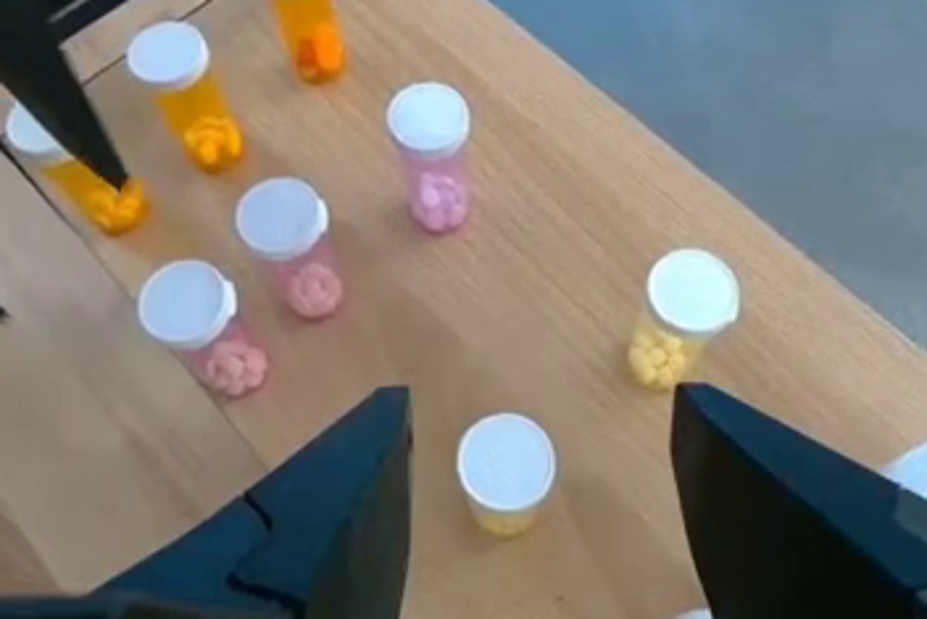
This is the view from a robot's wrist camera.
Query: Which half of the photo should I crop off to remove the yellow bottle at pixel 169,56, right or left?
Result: left
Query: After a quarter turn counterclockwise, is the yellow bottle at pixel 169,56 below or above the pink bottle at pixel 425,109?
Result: below
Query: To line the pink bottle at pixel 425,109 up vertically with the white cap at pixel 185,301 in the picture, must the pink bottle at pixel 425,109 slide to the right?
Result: no
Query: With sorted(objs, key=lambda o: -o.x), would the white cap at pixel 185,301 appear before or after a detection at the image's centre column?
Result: after
